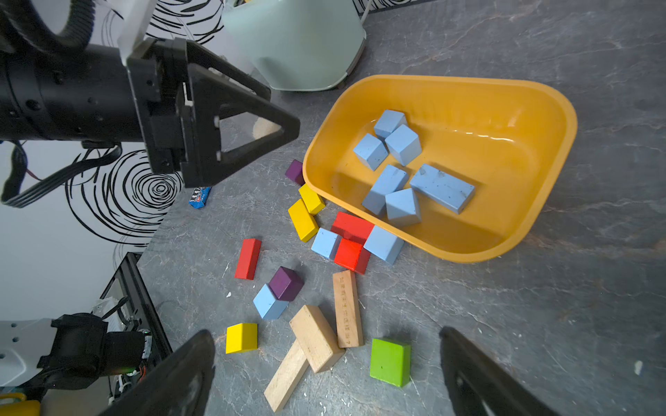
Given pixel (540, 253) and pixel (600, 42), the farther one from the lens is pixel (600, 42).
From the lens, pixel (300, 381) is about 10.8 in away.
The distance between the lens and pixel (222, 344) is 14.0 in.
